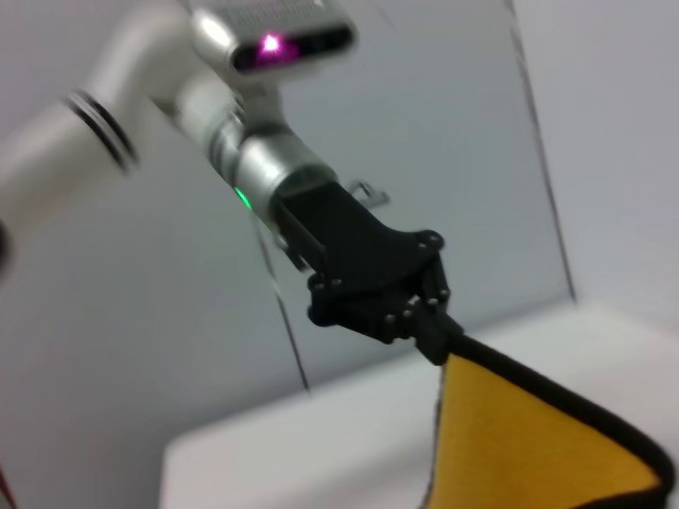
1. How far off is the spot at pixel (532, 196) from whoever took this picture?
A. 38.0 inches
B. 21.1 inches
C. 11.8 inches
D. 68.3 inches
A
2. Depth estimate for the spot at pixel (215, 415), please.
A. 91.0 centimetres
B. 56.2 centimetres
A
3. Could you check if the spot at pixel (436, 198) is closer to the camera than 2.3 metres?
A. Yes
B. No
A
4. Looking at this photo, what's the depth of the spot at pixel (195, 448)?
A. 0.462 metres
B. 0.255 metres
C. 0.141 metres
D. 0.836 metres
D
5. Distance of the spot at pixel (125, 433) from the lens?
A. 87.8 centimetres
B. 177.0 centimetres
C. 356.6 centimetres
A
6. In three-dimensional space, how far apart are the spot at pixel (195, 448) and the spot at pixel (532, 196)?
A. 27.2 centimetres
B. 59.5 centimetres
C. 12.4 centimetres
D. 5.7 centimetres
B
